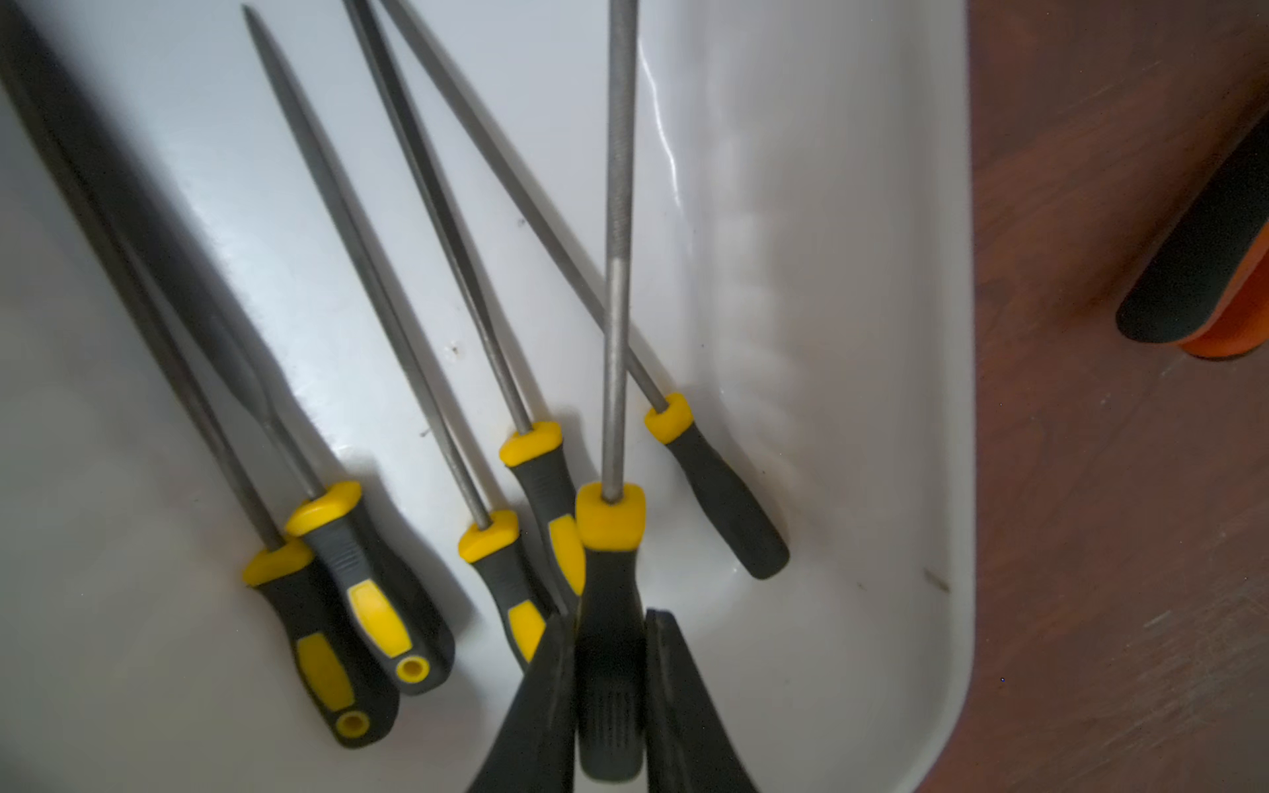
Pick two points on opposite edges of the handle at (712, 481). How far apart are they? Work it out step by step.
Actual size ≈ 5.8 cm
Endpoints: (663, 411), (777, 572)
Size in the image = √((777 − 663)² + (572 − 411)²) = 197 px
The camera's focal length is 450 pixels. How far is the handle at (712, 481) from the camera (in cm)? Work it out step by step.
Distance = focal length × actual size / size in the image = 450 × 5.8 / 197 = 13.2 cm
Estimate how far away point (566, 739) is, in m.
0.070
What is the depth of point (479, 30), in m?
0.092
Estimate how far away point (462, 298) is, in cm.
10.8
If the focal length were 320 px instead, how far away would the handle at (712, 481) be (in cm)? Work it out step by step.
Distance = focal length × actual size / size in the image = 320 × 5.8 / 197 = 9.4 cm
